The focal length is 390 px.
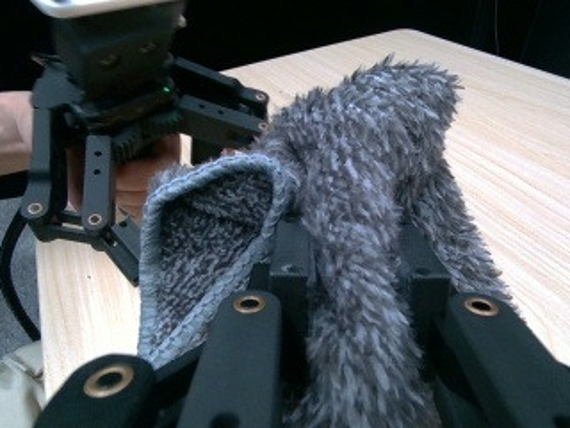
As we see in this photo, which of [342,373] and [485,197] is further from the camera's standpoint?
[485,197]

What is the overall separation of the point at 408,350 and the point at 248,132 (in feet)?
0.503

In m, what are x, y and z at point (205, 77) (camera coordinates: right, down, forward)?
(-0.043, -0.074, 0.211)

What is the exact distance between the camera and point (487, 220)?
11.16 inches

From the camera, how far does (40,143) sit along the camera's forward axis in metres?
0.173

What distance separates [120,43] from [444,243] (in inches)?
6.00

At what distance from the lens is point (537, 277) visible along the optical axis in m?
0.239

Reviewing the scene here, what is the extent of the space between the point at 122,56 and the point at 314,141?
0.125 meters

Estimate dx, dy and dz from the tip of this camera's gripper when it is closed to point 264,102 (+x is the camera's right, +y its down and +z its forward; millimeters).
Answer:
(-26, -70, 109)

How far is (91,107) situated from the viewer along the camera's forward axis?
0.184 metres

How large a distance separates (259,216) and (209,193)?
0.53 inches

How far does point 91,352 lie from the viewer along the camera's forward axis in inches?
8.94

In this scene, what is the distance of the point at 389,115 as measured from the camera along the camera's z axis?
8.9 centimetres

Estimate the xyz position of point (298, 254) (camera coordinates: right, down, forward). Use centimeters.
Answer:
(0.3, 0.8, 7.7)

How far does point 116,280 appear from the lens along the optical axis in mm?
268

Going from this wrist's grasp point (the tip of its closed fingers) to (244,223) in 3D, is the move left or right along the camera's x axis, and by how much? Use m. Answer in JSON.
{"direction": "left", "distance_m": 0.024}

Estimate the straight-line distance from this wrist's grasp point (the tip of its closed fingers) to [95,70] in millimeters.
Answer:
133

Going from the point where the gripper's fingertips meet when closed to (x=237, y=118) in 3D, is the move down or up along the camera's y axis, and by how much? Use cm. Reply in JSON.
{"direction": "up", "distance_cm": 5.6}

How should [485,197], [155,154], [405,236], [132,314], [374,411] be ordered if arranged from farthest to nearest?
[485,197] > [132,314] > [155,154] > [405,236] > [374,411]

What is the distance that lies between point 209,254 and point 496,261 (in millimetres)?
223

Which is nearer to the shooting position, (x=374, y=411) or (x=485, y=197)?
(x=374, y=411)

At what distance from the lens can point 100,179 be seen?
17.1cm

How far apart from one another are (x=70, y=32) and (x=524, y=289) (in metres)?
0.274

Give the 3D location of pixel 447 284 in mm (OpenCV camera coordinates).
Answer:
(30, 13, 69)

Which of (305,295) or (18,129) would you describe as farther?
(18,129)

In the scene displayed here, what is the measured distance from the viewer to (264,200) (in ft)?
0.306

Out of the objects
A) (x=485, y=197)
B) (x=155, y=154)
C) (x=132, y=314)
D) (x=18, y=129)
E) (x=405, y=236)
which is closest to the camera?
(x=405, y=236)
